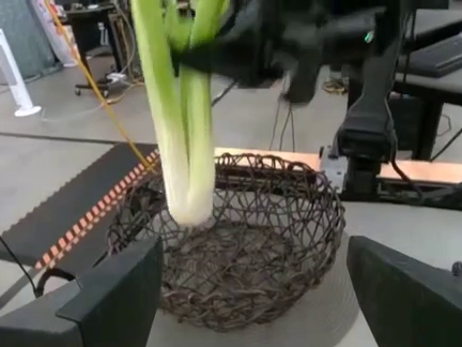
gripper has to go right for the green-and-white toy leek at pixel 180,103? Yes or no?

no

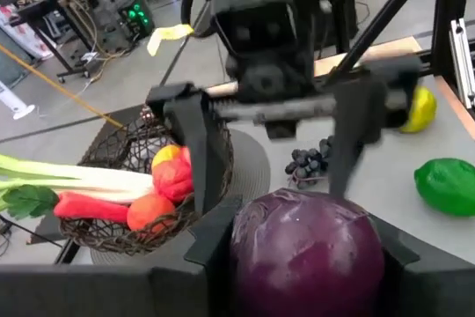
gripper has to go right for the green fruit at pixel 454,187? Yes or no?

yes

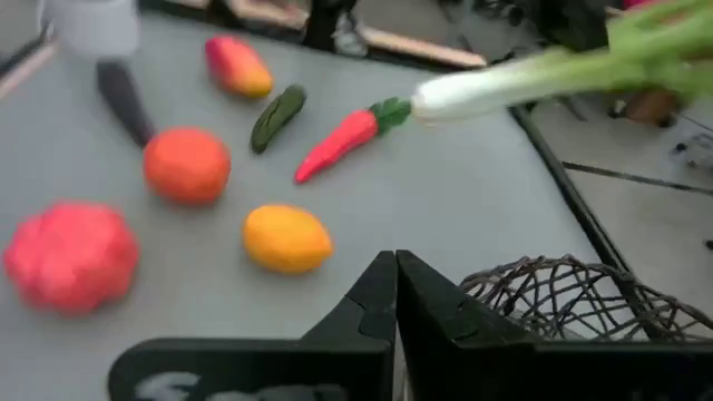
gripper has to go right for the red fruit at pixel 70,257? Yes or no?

no

